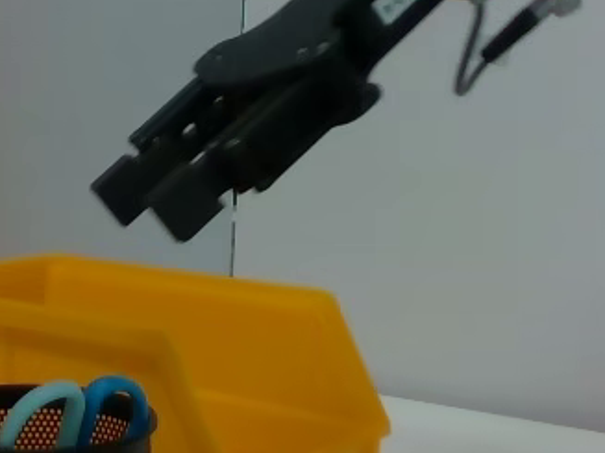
<question>How far from the camera would you say the surface at x=182, y=370 is? Give it in cm.</question>
<answer>43.4</answer>
<question>Compare the depth of the surface at x=19, y=91 and the surface at x=428, y=41. Which is farther?</question>
<answer>surface at x=428, y=41</answer>
<question>Taking depth into account, what's the distance between the surface at x=420, y=278 and the surface at x=182, y=370? Give it in cm.</question>
<answer>45.0</answer>
<question>Give me the range from the camera to the surface at x=206, y=30. Give it in cm.</question>
<answer>84.9</answer>
<question>quick check: the surface at x=420, y=278 or the surface at x=30, y=167 closer to cam?</question>
<answer>surface at x=30, y=167</answer>
<question>Checking: how far is the surface at x=6, y=139 from my camera right now? Give it in cm.</question>
<answer>64.9</answer>
